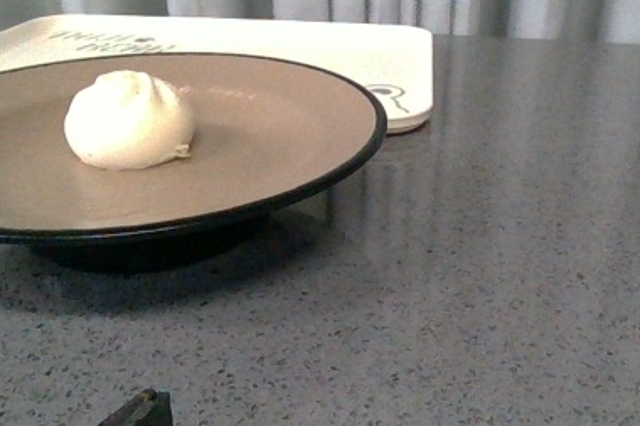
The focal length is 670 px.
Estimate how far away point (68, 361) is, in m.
0.22
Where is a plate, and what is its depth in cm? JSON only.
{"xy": [309, 177], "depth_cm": 24.3}
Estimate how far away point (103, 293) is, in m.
0.26
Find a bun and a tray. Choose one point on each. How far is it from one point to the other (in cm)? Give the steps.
Bun: pixel (130, 118), depth ≈ 28.9 cm
Tray: pixel (342, 47), depth ≈ 59.7 cm
Gap in the image plane ≈ 14.9 cm
Depth gap = 59.7 - 28.9 = 30.8 cm
Total distance = √(gap in the image plane² + depth gap²) = √(14.9² + 30.8²) = 34.2 cm
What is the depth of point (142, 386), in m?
0.21
